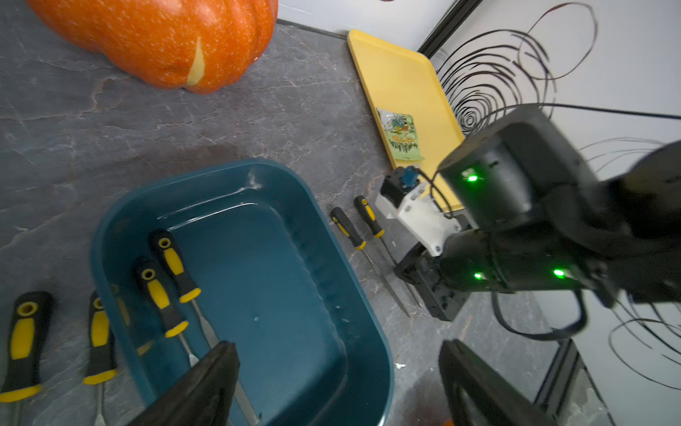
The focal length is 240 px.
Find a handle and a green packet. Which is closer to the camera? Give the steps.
Handle: pixel (161, 241), depth ≈ 20.6 cm
Green packet: pixel (398, 123), depth ≈ 45.2 cm
Depths: 20.6 < 45.2
Closer to the camera: handle
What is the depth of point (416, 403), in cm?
29.4
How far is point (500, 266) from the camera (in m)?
0.190
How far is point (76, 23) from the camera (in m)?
0.170
